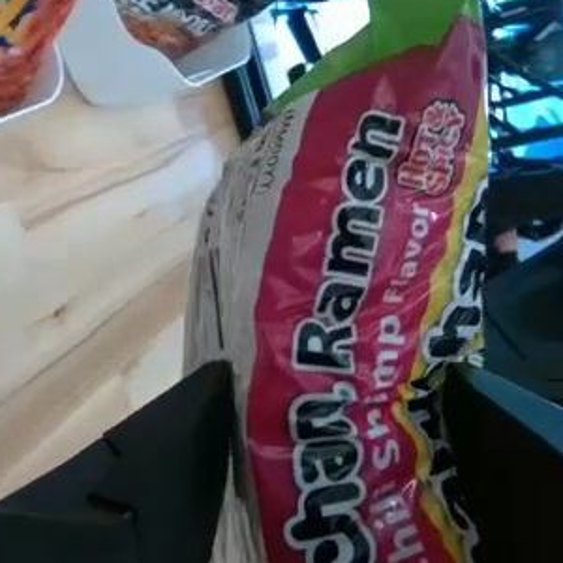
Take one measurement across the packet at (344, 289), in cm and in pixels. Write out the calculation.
Physical size ≈ 5.0 cm
Edges: (192, 293), (481, 286)
Size in the image = √((481 - 192)² + (293 - 286)²) = 289 px
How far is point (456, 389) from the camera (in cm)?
9.9
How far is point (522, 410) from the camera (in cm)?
8.4
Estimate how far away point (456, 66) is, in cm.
9.3
